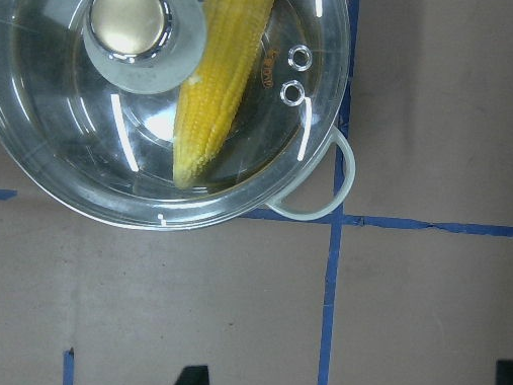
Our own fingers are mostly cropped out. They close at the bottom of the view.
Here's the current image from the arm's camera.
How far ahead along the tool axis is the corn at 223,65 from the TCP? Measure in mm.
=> approx. 195 millimetres
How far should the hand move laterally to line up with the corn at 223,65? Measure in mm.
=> left by 80 millimetres
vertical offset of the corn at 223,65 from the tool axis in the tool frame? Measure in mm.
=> up by 139 millimetres
